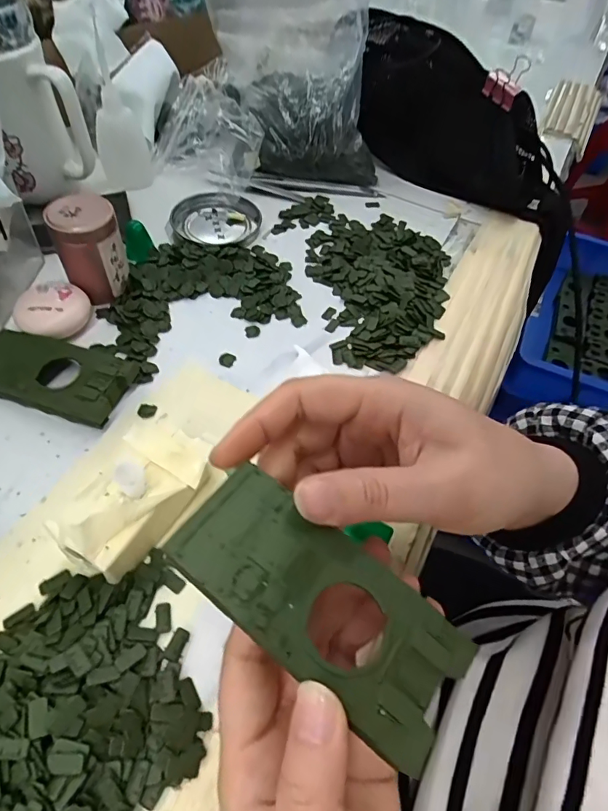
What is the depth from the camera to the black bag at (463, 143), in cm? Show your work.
Edges: (368, 32), (565, 240)
Physical size across the line of sight ~ 28.9 cm
Apparent size = sqrt((565 - 368)**2 + (240 - 32)**2) = 286 px
Focal length ~ 470 px
Depth = focal length * physical size / apparent size = 470 * 28.9 / 286 = 47.5 cm
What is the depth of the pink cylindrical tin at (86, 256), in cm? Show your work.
Edges: (70, 194), (110, 304)
Physical size across the line of sight ~ 8.4 cm
Apparent size = sqrt((110 - 70)**2 + (304 - 194)**2) = 117 px
Depth = focal length * physical size / apparent size = 470 * 8.4 / 117 = 33.7 cm
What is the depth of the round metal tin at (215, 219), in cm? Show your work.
Edges: (168, 219), (262, 219)
Physical size across the line of sight ~ 8.5 cm
Apparent size = 262 - 168 = 94 px
Depth = focal length * physical size / apparent size = 470 * 8.5 / 94 = 42.5 cm
